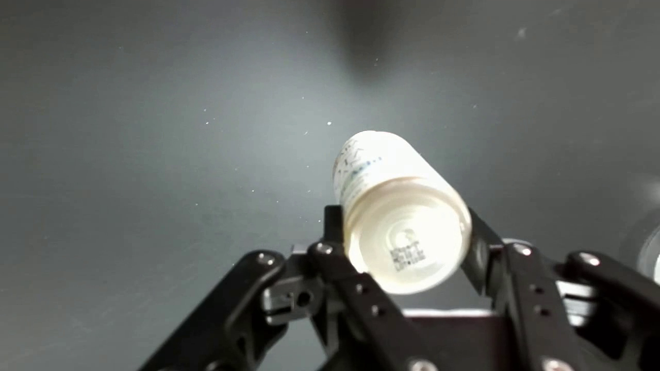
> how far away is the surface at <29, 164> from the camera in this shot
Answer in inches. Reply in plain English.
Approximately 15.2 in.
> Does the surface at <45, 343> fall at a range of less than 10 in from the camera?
no
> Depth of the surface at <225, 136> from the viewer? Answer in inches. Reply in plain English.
Approximately 15.0 in.
